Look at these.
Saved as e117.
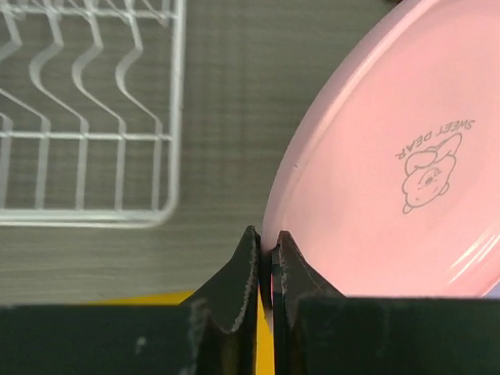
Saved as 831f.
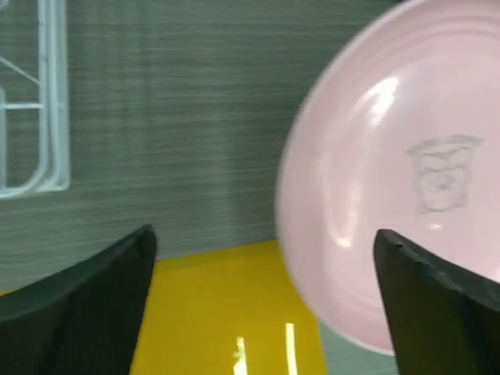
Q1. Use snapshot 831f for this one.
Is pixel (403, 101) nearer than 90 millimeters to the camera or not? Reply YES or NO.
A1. NO.

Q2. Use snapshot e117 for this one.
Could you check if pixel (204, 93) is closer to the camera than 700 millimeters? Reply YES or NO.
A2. YES.

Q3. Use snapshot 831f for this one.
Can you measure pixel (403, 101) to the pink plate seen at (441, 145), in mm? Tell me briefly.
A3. ~34 millimeters

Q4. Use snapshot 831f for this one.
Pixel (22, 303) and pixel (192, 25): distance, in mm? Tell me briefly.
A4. ~315 millimeters

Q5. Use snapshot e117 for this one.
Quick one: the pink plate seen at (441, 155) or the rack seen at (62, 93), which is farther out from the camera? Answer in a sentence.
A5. It would be the rack.

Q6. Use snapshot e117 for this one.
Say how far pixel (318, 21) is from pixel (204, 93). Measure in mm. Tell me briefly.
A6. Close to 131 millimeters.

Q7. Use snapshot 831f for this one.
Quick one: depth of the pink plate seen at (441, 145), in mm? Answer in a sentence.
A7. That's 210 millimeters.

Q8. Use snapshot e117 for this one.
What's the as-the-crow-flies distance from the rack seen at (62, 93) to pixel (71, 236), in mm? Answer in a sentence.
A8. My estimate is 125 millimeters.

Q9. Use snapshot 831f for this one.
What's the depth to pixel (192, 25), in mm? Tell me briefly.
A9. Looks like 351 millimeters.

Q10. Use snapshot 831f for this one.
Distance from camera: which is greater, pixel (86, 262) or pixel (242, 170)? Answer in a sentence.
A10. Pixel (242, 170) is more distant.

